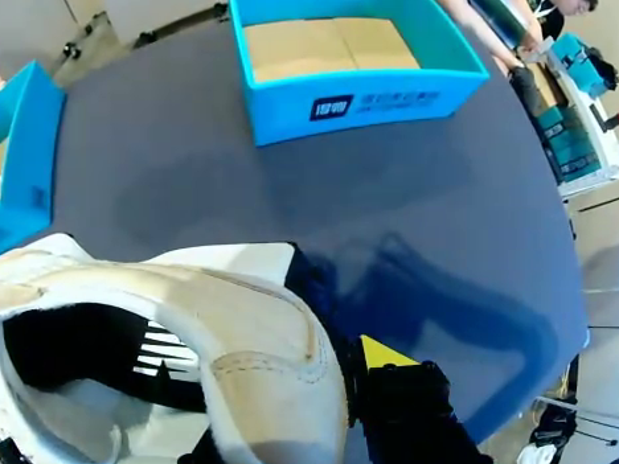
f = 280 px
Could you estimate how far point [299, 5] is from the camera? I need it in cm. Approx. 42.1cm
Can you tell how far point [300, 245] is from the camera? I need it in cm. Approx. 38.6cm
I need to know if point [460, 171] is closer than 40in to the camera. Yes
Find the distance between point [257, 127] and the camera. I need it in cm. Approx. 35.0cm
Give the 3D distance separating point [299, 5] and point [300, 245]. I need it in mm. Approx. 471mm
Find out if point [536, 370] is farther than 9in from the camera Yes
